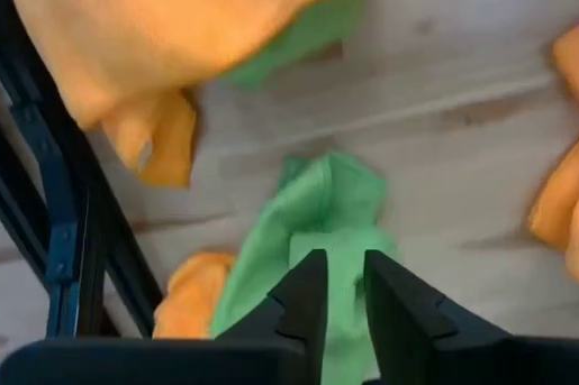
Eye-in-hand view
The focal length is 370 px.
In the end effector's frame, what displacement reaches the bright orange cloth located at (184, 310)?
[A] left by 10.5 cm, up by 10.4 cm and forward by 12.2 cm [B] right by 10.5 cm, up by 10.4 cm and forward by 12.2 cm [C] right by 10.5 cm, down by 10.4 cm and forward by 12.2 cm [D] left by 10.5 cm, down by 10.4 cm and forward by 12.2 cm
=> D
Please give the three-axis offset from the jaws to the bright orange microfiber towel located at (129, 49).
[A] right by 9.6 cm, up by 6.6 cm and forward by 8.4 cm [B] left by 9.6 cm, up by 6.6 cm and forward by 8.4 cm [C] left by 9.6 cm, down by 6.6 cm and forward by 8.4 cm [D] right by 9.6 cm, down by 6.6 cm and forward by 8.4 cm
=> B
Lateral shift needed to align the end effector with the green towel located at (319, 214)?
=> Left by 0.8 cm.
